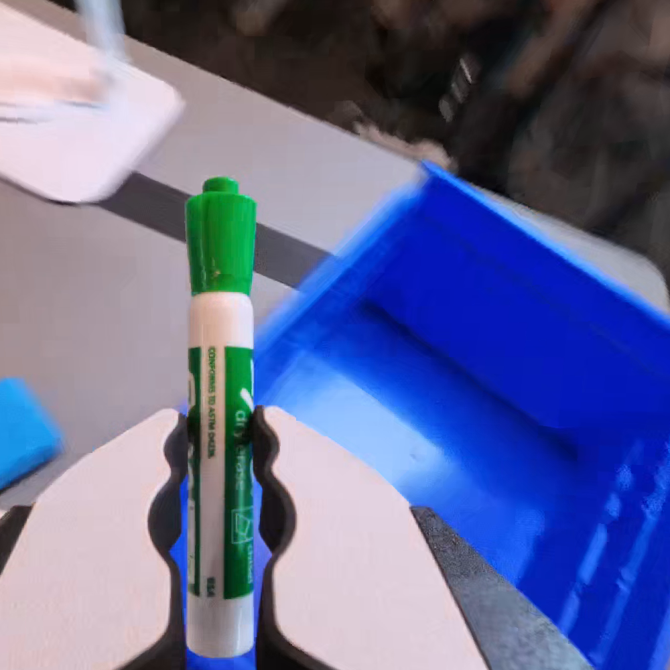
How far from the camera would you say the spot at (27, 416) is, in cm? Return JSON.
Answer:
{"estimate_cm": 26.4}
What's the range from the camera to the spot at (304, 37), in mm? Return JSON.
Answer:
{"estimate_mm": 1990}
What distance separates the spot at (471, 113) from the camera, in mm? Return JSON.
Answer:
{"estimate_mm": 1871}
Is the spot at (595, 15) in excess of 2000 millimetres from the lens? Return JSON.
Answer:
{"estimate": false}
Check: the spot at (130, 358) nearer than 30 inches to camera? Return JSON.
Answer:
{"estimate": true}
